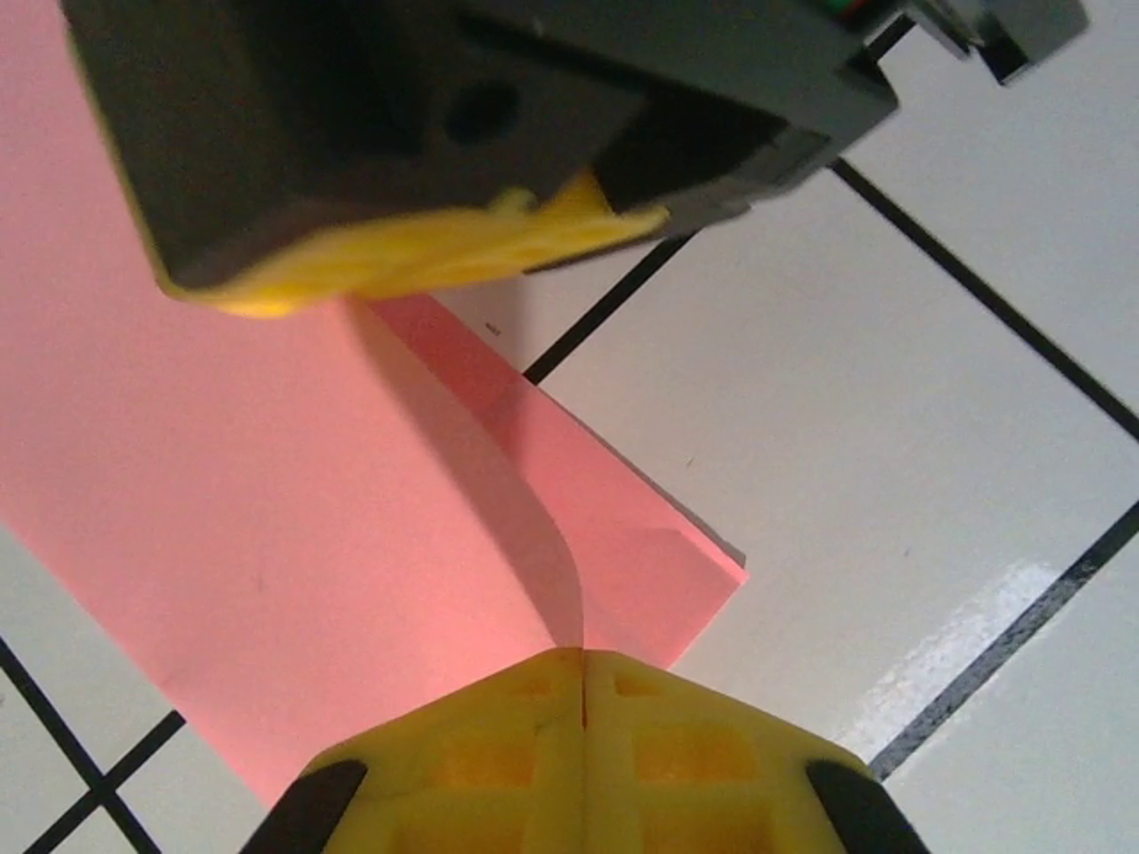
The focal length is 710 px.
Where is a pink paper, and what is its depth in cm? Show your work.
Position in the image: (317, 547)
Opposite edges: (91, 613), (361, 308)
Span in the image = √((361 − 91)² + (613 − 308)²) = 407 px
Physical span ≈ 8.7 cm
Depth = focal length × physical span / span in the image = 710 × 8.7 / 407 = 15.2 cm
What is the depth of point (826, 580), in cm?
13.6
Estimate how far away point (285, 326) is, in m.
0.153
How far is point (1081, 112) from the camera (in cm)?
14.1
